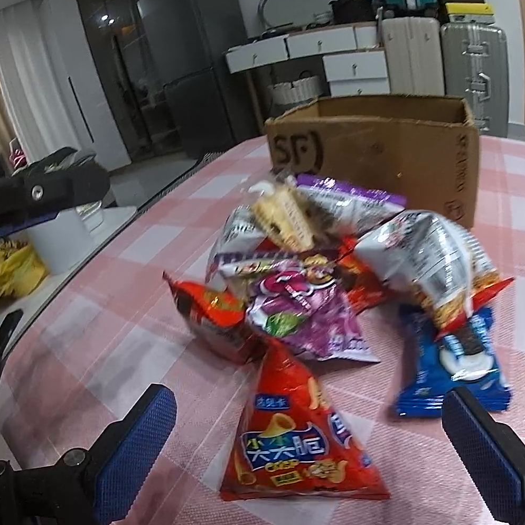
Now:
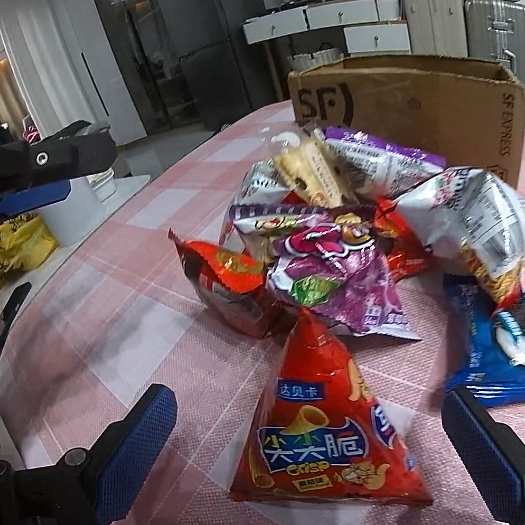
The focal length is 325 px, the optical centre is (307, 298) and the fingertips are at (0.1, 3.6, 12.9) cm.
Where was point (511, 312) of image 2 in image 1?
[456, 335]
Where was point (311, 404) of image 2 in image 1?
[281, 412]
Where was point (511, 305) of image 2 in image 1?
[455, 329]
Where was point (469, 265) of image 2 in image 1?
[417, 297]
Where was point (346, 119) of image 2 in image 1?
[317, 164]
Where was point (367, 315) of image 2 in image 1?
[331, 342]
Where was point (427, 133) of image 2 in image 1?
[390, 173]
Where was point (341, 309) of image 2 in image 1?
[308, 339]
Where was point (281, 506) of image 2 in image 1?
[263, 503]
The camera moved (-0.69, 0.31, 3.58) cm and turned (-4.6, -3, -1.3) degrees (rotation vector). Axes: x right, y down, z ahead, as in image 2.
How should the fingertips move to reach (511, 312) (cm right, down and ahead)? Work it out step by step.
Match in image 1: (456, 335)
Lens distortion: too large to triangulate
Depth ≈ 15.1 cm
Right of the camera ≈ 11.0 cm
Down from the camera ≈ 0.7 cm
From the fingertips = (right, down, depth) - fingertips = (11.0, 0.7, 15.1) - (0.1, 3.6, 12.9) = (10.9, -2.9, 2.2) cm
Is that point where the fingertips would close? no
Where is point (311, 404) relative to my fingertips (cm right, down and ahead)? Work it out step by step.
Match in image 1: (281, 412)
Lens distortion: too large to triangulate
Depth ≈ 10.9 cm
Right of the camera = (x - centre x) * depth / focal length = (311 - 307) * 10.9 / 325 = 0.1 cm
Down from the camera = (y - centre y) * depth / focal length = (404 - 298) * 10.9 / 325 = 3.6 cm
From the fingertips = (right, down, depth) - fingertips = (0.1, 3.6, 10.9) - (0.1, 3.6, 12.9) = (0.0, 0.0, -2.0) cm
Is that point where the fingertips would close? yes
